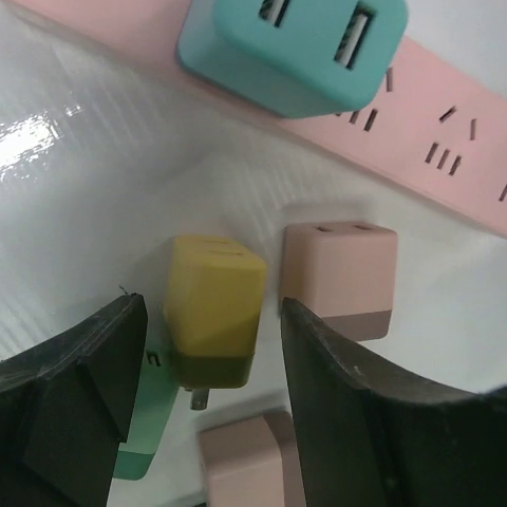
the on-screen vertical direction for getting the plug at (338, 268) to the teal cube charger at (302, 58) is up
With respect to the fingertips, the pink power strip shows up on the right side of the frame.
Vertical direction in the photo, the pink power strip to the plug: down.
